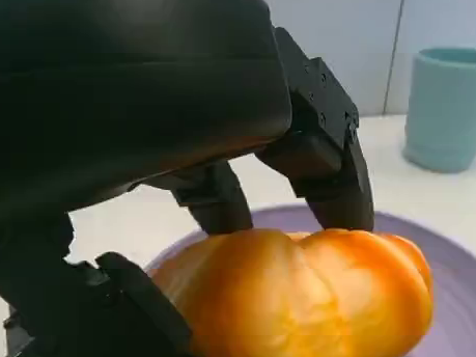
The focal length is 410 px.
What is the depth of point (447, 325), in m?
0.222
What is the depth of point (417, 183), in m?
0.362
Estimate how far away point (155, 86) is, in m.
0.063
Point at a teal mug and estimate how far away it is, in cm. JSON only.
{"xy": [464, 87], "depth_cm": 32.5}
